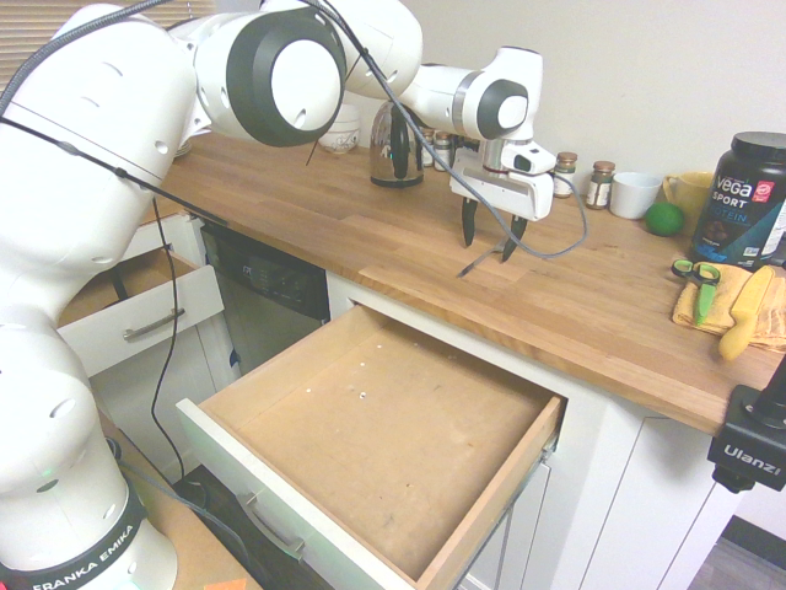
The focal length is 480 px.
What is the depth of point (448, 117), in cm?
71.5
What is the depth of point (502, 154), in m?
0.776
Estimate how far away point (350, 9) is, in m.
0.450
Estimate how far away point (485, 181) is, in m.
0.846
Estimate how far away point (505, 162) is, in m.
0.780
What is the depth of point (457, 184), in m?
0.894
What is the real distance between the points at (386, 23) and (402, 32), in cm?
2.4
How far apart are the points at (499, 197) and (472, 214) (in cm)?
7.7
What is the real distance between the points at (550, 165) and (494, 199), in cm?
11.2
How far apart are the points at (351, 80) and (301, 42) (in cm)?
15.0
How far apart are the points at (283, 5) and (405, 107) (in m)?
0.337
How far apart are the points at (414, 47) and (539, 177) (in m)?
0.338
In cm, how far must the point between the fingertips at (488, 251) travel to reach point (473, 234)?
4.5
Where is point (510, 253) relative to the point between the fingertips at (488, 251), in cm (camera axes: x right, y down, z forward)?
3.2, 0.8, -4.0
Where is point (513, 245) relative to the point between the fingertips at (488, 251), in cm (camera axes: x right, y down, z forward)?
3.6, -0.6, -5.0
